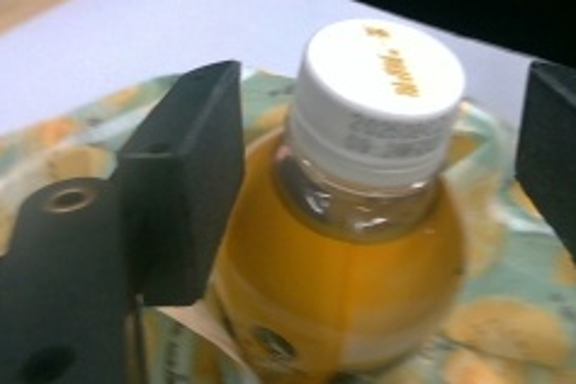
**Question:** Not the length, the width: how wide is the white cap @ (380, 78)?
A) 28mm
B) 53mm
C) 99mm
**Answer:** A)

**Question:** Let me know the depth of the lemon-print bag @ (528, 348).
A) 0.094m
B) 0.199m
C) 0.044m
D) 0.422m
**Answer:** B)

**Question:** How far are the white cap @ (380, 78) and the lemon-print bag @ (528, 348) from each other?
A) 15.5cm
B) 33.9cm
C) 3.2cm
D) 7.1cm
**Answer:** A)

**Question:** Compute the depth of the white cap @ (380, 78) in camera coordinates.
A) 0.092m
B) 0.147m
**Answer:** A)

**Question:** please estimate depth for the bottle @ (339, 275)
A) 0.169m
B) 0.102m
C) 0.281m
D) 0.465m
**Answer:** B)

